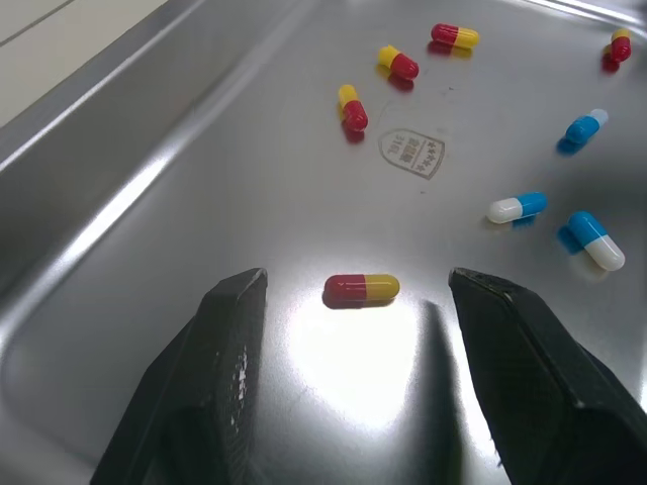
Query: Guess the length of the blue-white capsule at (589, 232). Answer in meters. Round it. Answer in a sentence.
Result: In the real world, the longest dimension of the blue-white capsule at (589, 232) is about 0.02 m.
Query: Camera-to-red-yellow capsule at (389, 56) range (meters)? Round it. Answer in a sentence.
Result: By my estimate, the red-yellow capsule at (389, 56) is 0.16 m from the camera.
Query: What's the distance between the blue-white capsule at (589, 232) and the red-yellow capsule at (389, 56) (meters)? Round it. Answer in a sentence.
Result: In the real scene, the blue-white capsule at (589, 232) and the red-yellow capsule at (389, 56) are separated by 0.10 m, point to point.
